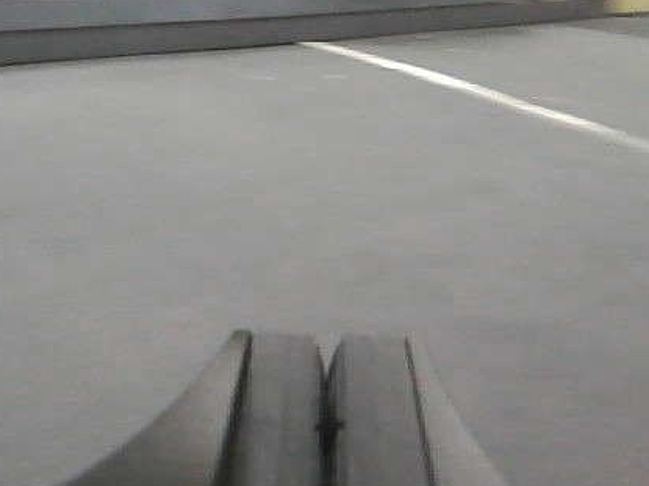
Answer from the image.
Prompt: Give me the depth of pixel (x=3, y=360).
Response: About 39.0 centimetres.

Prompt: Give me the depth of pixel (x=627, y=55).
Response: About 122.6 centimetres.

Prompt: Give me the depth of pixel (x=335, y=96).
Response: About 92.9 centimetres.

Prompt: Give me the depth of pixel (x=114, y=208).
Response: About 58.3 centimetres.

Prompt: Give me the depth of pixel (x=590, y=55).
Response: About 122.0 centimetres.

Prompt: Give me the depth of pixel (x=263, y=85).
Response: About 97.5 centimetres.

